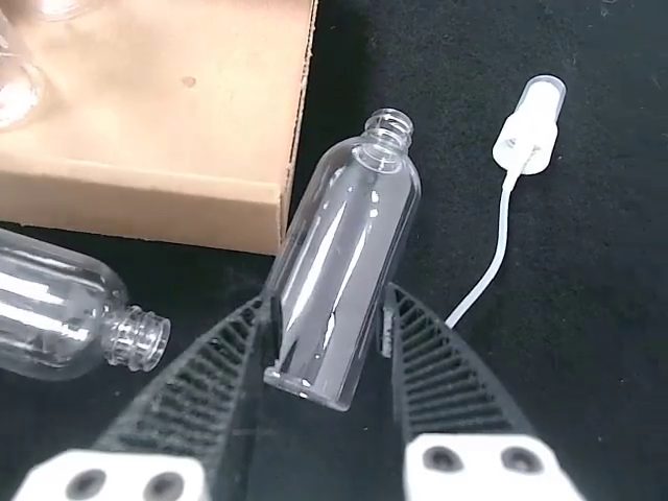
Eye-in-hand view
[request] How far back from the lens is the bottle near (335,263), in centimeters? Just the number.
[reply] 15.5
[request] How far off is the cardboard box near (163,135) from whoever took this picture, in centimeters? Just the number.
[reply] 20.3
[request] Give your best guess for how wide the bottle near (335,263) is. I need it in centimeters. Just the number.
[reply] 3.8
